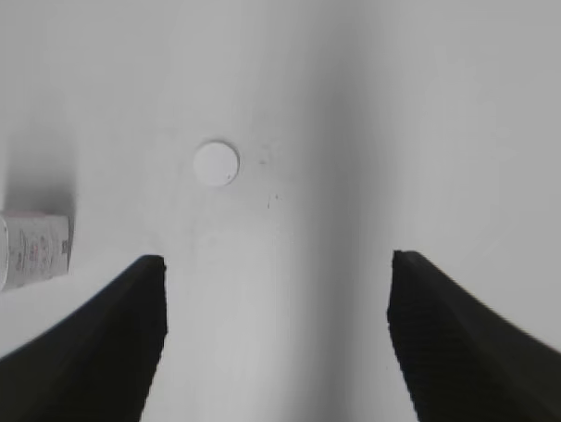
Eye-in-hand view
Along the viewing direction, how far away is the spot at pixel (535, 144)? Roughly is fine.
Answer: About 0.38 metres
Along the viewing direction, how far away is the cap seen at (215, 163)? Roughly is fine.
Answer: About 0.39 metres
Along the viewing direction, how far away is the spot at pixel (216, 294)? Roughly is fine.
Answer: About 0.39 metres
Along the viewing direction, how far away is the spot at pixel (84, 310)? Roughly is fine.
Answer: About 0.09 metres
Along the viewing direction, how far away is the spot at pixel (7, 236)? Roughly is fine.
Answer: About 0.30 metres
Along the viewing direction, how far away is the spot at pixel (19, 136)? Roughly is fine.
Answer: About 0.39 metres
